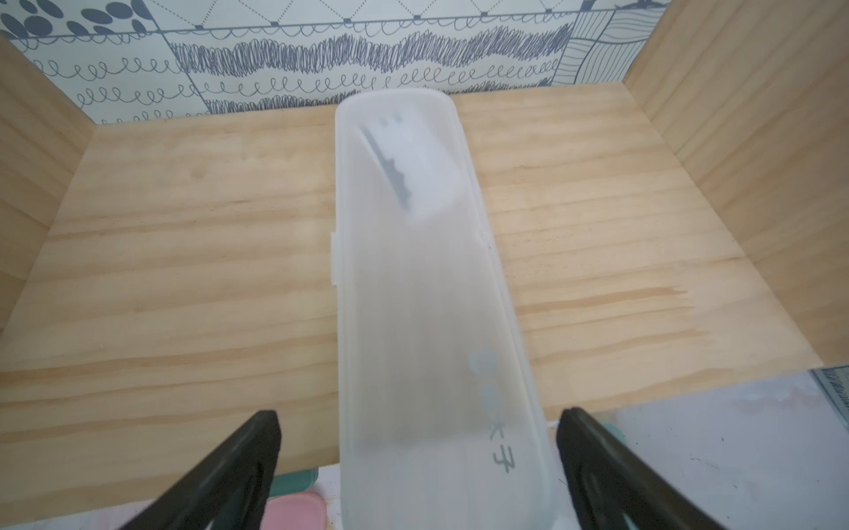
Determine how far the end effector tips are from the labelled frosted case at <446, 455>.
approx. 0.6in
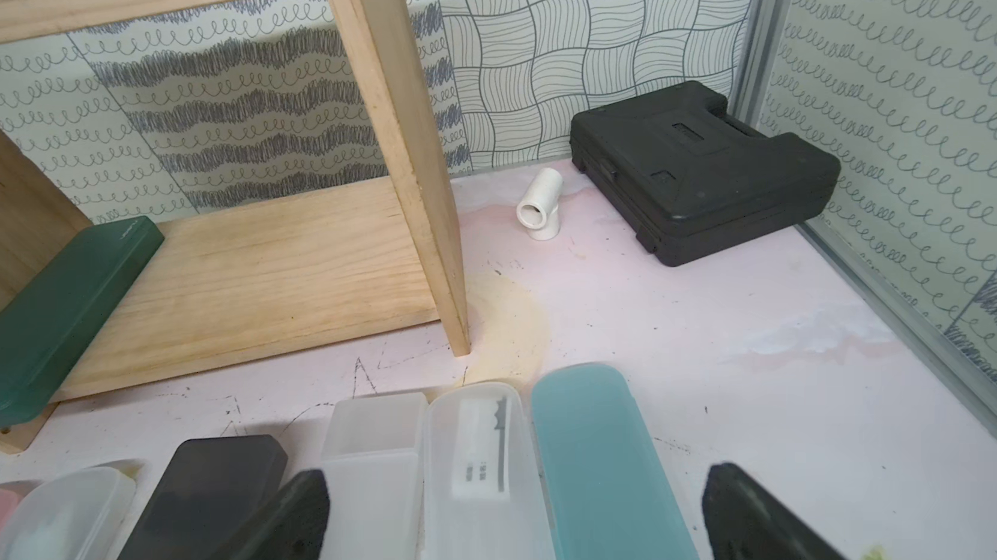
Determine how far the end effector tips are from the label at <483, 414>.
approx. 8.4in
